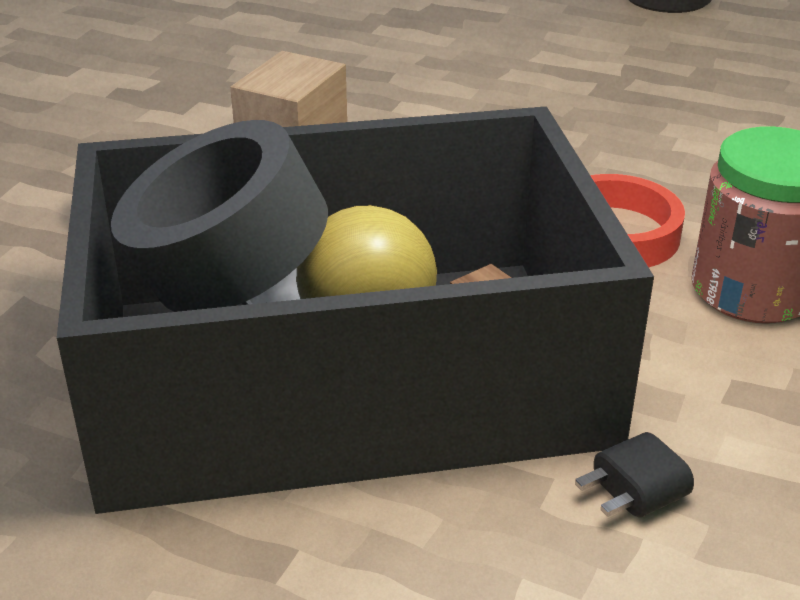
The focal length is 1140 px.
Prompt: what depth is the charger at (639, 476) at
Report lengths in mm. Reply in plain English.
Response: In this image, the depth of the charger at (639, 476) is roughly 605 millimeters.

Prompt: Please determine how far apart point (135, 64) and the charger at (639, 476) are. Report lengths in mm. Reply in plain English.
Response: Measured point to point, point (135, 64) and the charger at (639, 476) are 692 millimeters apart.

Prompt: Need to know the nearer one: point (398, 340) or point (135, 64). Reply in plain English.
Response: The nearer to the camera, of point (398, 340) and point (135, 64), is point (398, 340).

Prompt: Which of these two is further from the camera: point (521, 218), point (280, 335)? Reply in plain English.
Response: Comparing how far point (521, 218) and point (280, 335) are from the camera, the farther is point (521, 218).

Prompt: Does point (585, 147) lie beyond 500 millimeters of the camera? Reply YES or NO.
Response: YES

